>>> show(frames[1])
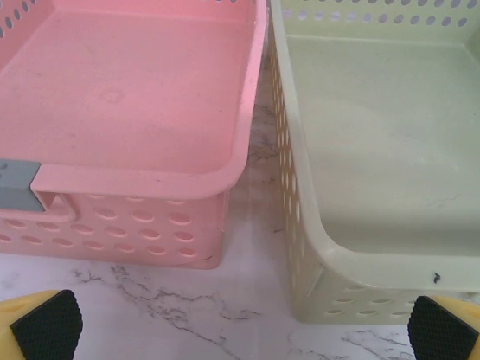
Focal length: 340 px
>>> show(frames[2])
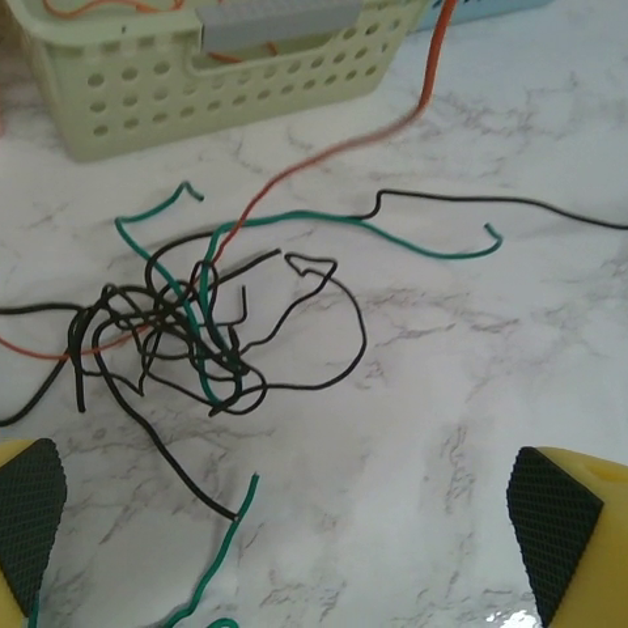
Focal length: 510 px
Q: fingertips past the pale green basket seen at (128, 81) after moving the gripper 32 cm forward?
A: yes
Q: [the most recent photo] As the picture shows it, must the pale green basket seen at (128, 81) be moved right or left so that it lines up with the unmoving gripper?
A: right
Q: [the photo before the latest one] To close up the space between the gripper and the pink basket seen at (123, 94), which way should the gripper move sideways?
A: left
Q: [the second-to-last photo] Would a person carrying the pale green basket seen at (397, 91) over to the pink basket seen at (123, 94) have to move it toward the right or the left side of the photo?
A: left
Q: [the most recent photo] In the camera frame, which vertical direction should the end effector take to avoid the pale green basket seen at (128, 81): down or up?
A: down
